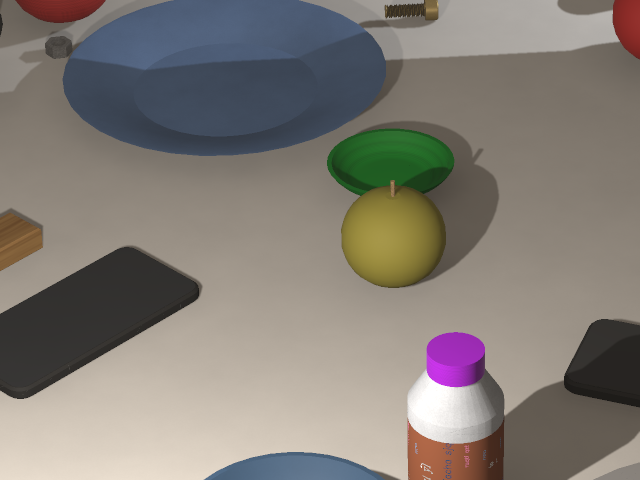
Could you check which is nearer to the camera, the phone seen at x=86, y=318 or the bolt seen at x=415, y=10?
the phone

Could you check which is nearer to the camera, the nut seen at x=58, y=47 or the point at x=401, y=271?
the point at x=401, y=271

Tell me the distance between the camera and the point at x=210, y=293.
approximately 5.2ft

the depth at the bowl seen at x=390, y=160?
approximately 5.6ft

